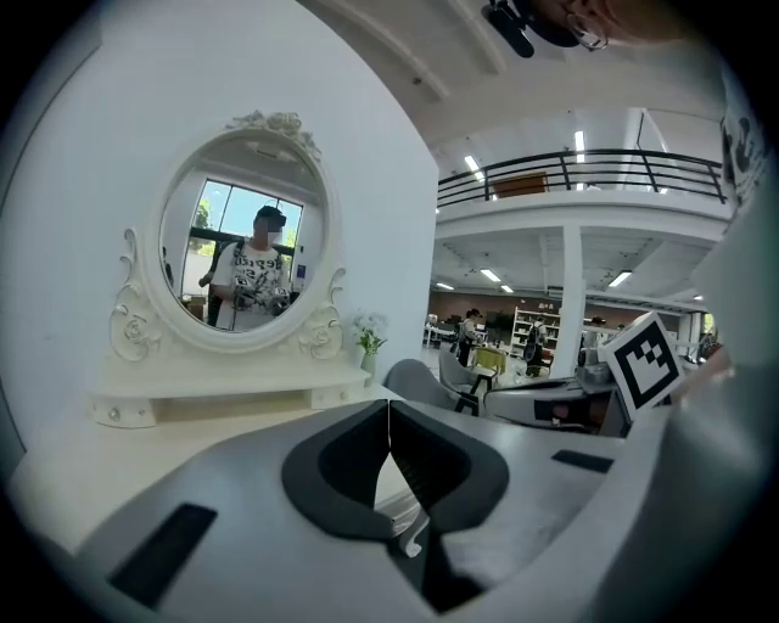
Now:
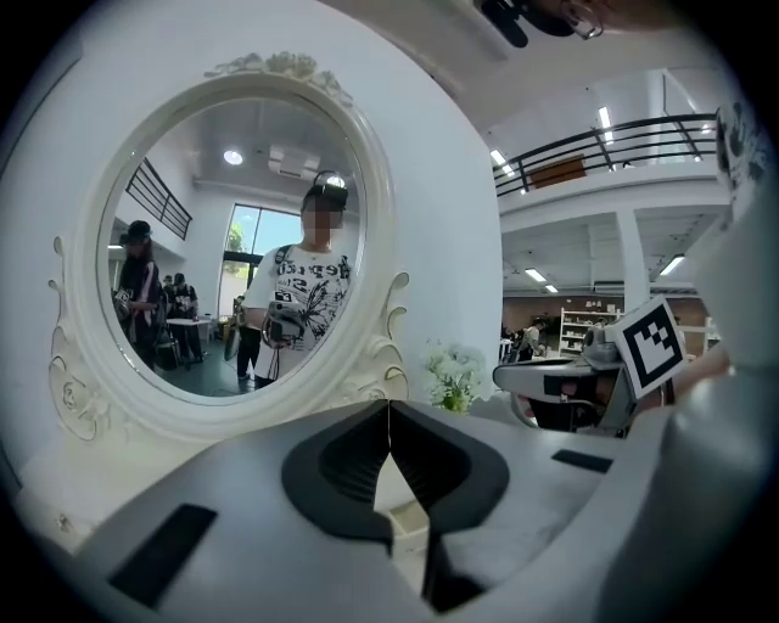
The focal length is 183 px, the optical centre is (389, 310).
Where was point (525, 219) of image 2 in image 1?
[479, 225]
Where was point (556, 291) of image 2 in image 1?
[512, 291]
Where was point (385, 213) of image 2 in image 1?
[334, 234]
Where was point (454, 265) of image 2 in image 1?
[383, 264]
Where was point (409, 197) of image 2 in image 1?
[354, 219]
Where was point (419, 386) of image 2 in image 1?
[349, 337]
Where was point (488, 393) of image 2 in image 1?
[384, 341]
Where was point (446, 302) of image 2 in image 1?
[374, 288]
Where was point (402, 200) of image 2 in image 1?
[349, 221]
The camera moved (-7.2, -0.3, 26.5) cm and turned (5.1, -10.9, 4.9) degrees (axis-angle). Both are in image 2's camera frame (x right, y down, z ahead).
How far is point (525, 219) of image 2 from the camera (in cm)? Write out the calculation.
Match in image 1: (479, 225)
Lens distortion: too large to triangulate
Depth: about 193.0 cm
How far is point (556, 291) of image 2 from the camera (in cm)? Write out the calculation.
Match in image 1: (512, 291)
Lens distortion: too large to triangulate
Depth: about 335.5 cm
